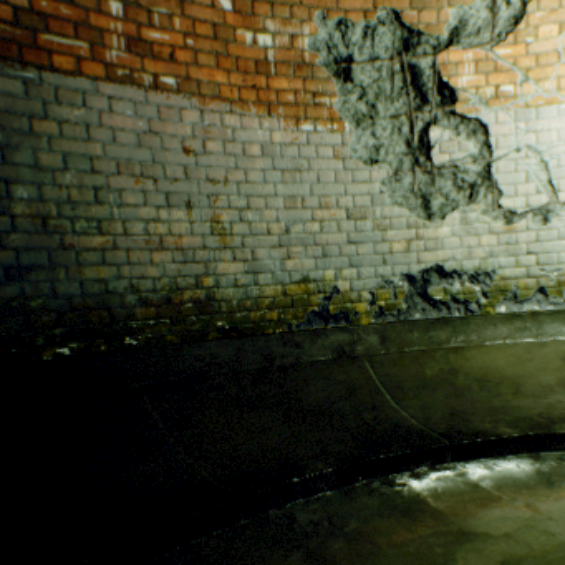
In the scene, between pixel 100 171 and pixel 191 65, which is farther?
pixel 191 65

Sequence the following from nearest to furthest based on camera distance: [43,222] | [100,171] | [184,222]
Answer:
[43,222] < [100,171] < [184,222]

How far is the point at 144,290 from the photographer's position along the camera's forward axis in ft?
11.9

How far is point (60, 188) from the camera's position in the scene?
3388 millimetres

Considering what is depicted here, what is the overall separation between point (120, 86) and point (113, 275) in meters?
1.17

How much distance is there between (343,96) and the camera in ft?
14.2

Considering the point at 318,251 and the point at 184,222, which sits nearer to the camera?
the point at 184,222

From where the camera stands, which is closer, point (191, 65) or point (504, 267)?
point (191, 65)

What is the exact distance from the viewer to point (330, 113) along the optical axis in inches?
169

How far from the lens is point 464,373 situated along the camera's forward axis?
382 cm

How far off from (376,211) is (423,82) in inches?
40.5

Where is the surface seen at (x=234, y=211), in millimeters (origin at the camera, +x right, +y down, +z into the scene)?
(-334, -480, 4016)

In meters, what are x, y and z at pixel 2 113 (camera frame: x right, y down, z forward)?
(-1.51, -0.88, 3.22)

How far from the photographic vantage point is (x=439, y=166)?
4.37 metres

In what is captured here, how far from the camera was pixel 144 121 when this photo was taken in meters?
3.74

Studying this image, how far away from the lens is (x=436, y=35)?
4.34 metres

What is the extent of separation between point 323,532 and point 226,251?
236 cm

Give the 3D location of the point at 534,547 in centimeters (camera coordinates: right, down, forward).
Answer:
(92, 96, 174)

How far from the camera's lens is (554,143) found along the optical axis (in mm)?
4232

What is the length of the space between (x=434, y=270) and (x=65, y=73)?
288 centimetres

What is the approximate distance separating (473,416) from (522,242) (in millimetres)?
1766

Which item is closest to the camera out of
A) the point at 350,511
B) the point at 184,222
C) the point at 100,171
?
the point at 350,511

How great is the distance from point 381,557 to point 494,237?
3174 mm
